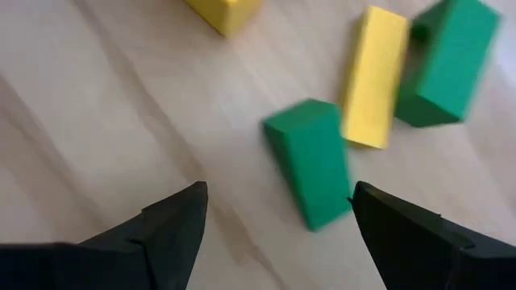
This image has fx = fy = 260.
Hey, how wide's the green block @ (x=301, y=128) (cm)? Round it.

About 3cm, judging by the image.

How long is the green block @ (x=301, y=128) physically (cm)? Round it.

It's about 6cm long.

